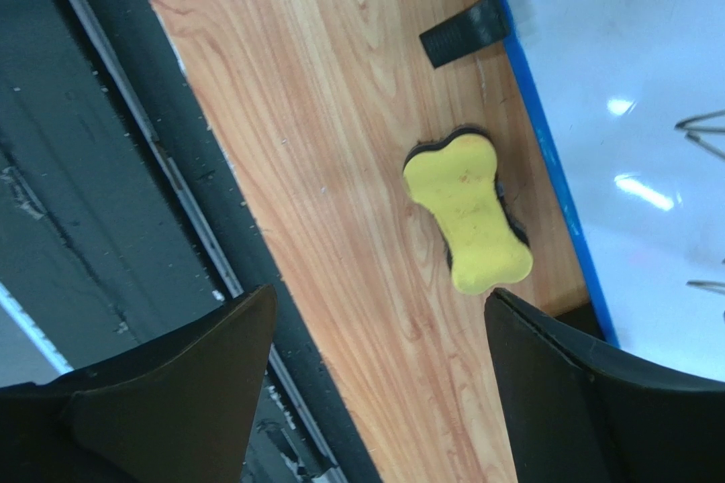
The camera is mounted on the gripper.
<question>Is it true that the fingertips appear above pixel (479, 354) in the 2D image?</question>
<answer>Yes</answer>
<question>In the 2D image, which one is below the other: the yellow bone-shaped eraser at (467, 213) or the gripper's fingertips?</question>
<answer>The gripper's fingertips</answer>
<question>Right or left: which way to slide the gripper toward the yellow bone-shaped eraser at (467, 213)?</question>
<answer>Right</answer>
